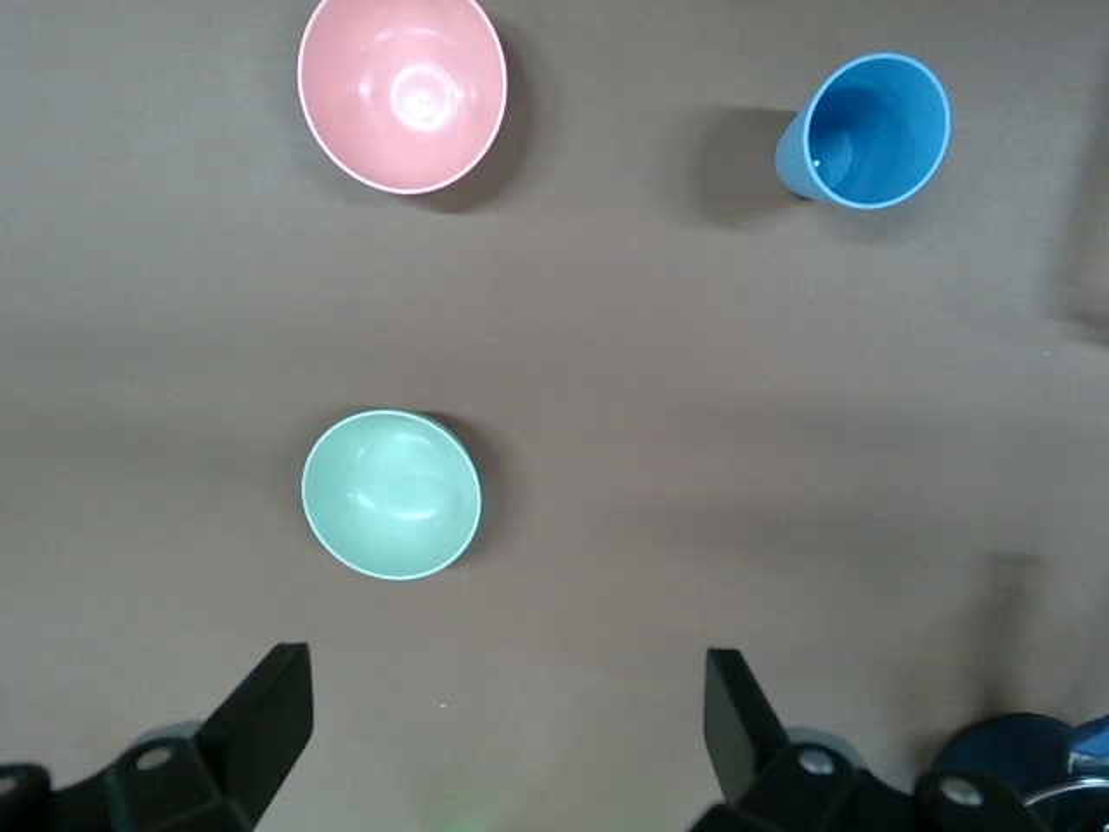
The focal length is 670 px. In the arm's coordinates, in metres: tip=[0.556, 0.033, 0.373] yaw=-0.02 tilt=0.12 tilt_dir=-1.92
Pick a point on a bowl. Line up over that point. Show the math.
Bowl: pixel (402, 78)
Spot straight below the gripper: (557, 387)
Error right in the picture ≈ -0.103 m
Error up in the picture ≈ 0.223 m
Picture right, in the arm's axes = (cos(yaw), sin(yaw)) = (cos(-0.02), sin(-0.02)) = (1.000, -0.020)
Picture up, in the arm's axes = (-sin(yaw), cos(yaw)) = (0.020, 1.000)
Move = error right × picture right + error up × picture up = -0.103 × (1.000, -0.020) + 0.223 × (0.020, 1.000) = (-0.099, 0.225) m
Target = tip + move = (0.556, 0.033) + (-0.099, 0.225) = (0.457, 0.258) m
Length of the move = √((-0.099)² + 0.225²) = 0.246 m
Already lined up (within 0.02 m)? 0.246 ≥ 0.02, so no
